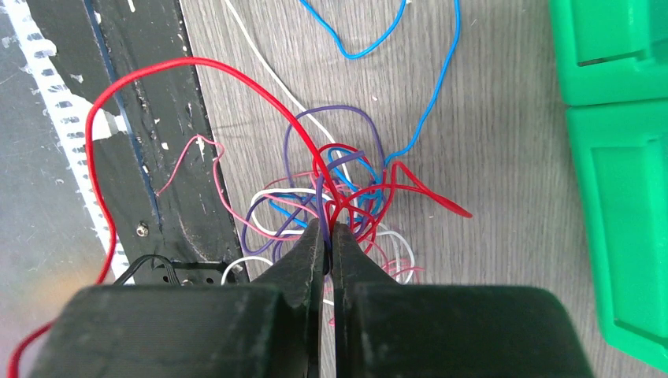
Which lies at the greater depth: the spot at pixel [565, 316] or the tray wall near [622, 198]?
tray wall near [622, 198]

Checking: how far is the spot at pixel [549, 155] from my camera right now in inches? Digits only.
6.9

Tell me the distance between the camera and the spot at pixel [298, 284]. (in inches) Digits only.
3.1

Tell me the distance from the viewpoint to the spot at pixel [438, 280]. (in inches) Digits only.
8.6

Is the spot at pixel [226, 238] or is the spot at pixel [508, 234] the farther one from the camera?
spot at pixel [226, 238]

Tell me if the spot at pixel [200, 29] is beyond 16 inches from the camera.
No.

